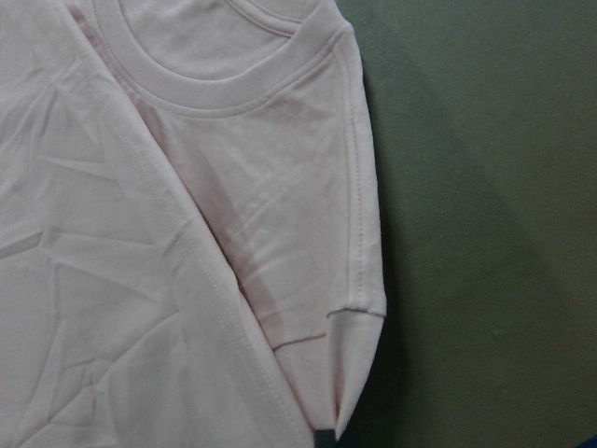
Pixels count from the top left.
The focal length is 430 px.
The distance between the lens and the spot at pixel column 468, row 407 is 19 centimeters.
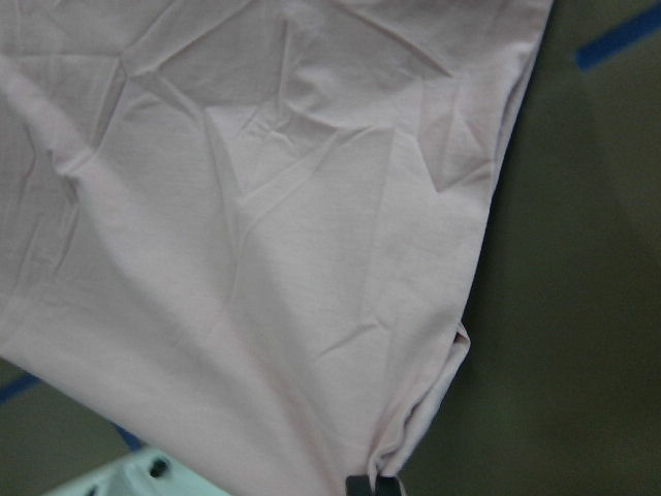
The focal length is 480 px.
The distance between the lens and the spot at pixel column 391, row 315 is 22 centimeters.
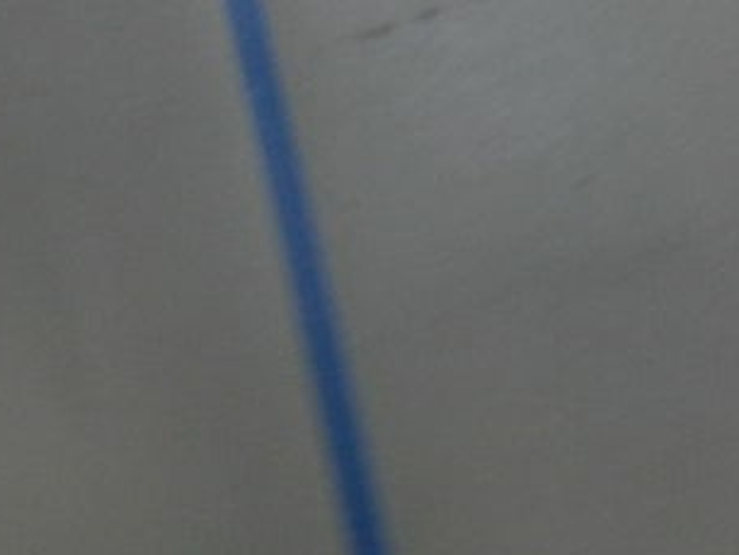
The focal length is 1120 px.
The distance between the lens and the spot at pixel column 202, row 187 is 31 centimeters.
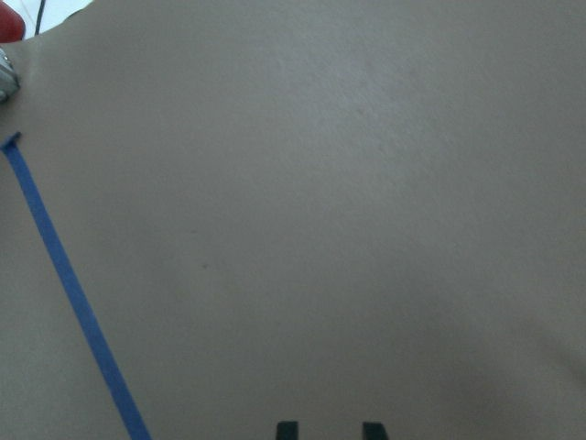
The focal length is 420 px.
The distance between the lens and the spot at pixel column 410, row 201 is 21 centimeters.
